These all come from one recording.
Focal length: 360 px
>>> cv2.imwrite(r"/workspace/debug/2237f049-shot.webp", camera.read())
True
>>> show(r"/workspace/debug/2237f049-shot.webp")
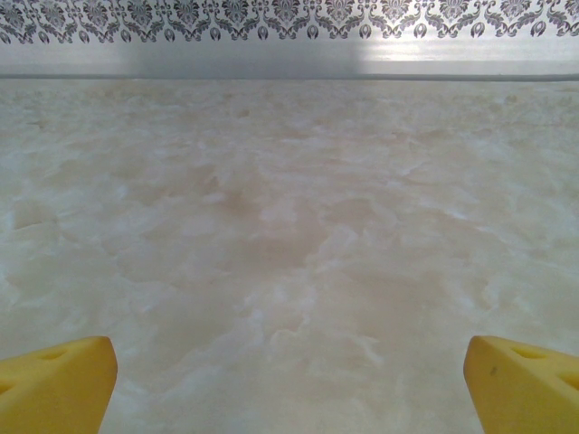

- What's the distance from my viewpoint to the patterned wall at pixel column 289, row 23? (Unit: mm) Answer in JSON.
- {"answer_mm": 406}
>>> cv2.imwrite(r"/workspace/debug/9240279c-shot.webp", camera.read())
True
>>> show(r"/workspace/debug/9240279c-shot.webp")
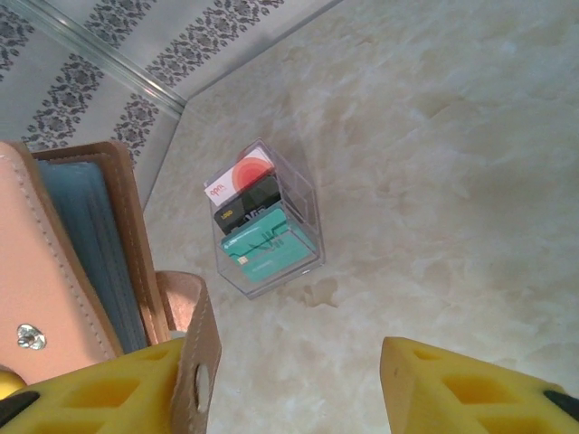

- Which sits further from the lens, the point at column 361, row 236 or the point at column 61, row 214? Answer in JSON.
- {"answer": "point at column 361, row 236"}
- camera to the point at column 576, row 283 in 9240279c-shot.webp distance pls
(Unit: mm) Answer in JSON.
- {"answer_mm": 197}
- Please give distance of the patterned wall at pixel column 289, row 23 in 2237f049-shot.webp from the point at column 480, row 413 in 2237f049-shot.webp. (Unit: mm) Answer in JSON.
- {"answer_mm": 424}
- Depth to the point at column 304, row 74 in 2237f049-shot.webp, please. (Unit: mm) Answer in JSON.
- {"answer_mm": 443}
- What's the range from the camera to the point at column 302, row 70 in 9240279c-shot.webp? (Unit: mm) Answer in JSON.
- {"answer_mm": 509}
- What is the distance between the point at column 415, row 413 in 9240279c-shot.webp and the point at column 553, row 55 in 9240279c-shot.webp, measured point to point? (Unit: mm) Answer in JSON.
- {"answer_mm": 299}
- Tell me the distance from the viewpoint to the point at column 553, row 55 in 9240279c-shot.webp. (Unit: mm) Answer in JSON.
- {"answer_mm": 259}
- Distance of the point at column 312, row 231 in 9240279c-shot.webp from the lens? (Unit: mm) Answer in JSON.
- {"answer_mm": 343}
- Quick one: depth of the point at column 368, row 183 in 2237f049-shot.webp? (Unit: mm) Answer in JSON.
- {"answer_mm": 276}
